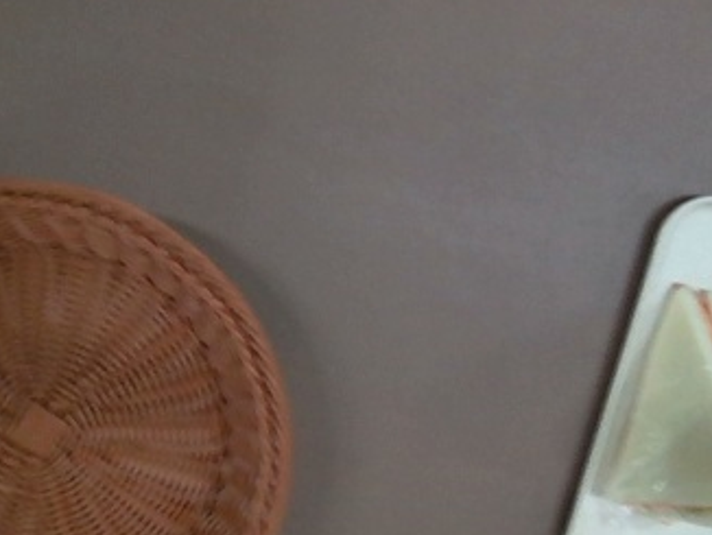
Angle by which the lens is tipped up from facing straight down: 8°
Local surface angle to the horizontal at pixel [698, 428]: 86°
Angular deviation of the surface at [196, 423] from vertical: 86°
